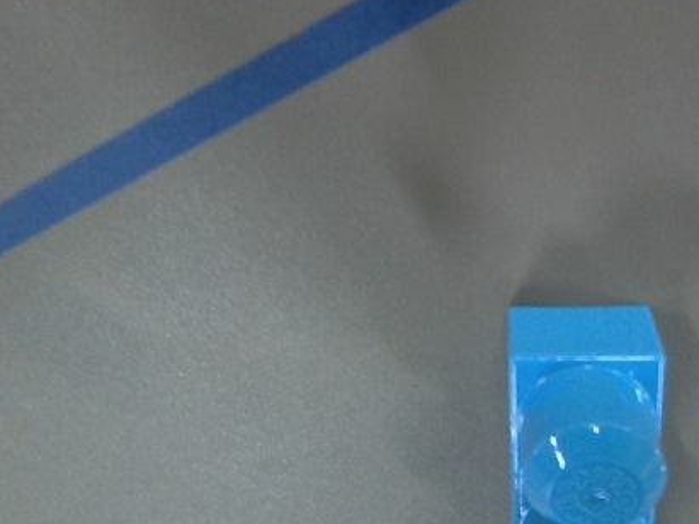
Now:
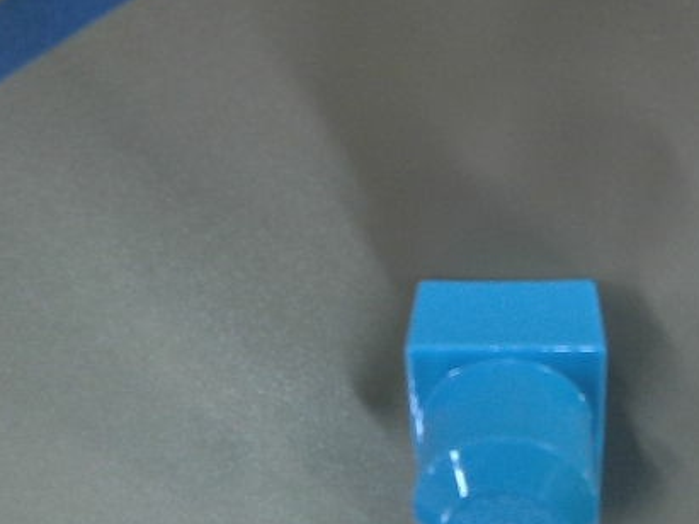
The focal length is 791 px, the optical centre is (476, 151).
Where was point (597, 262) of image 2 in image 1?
[652, 291]
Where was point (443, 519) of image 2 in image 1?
[548, 488]
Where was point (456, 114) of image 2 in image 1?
[546, 177]
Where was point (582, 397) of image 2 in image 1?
[646, 395]
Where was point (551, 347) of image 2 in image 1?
[621, 357]
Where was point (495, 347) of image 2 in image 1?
[579, 357]
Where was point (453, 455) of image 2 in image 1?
[552, 439]
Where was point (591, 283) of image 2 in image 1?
[647, 308]
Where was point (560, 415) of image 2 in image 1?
[633, 408]
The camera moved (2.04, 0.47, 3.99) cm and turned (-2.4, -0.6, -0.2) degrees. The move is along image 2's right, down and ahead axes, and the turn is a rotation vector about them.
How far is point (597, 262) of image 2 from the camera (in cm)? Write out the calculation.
In image 1: (652, 291)
Lens distortion: small
With the camera's turn undone = (652, 291) rotated by (2.4, 0.6, 0.2) degrees = (659, 258)
Parallax in x = 659 - 597 = 62 px
Pixels from centre = 659 - 476 = 183 px
Depth = (focal length * move right - pixels from centre * move ahead) / parallax = (791 * 2.04 - 183 * 3.99) / 62 = (1613.64 - 730.17) / 62 = 883.47 / 62 = 14.2 cm
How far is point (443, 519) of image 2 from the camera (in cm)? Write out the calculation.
In image 1: (548, 488)
Lens distortion: small
With the camera's turn undone = (548, 488) rotated by (2.4, 0.6, 0.2) degrees = (554, 450)
Parallax in x = 554 - 443 = 111 px
Pixels from centre = 554 - 476 = 78 px
Depth = (focal length * move right - pixels from centre * move ahead) / parallax = (791 * 2.04 - 78 * 3.99) / 111 = (1613.64 - 311.22) / 111 = 1302.42 / 111 = 11.7 cm
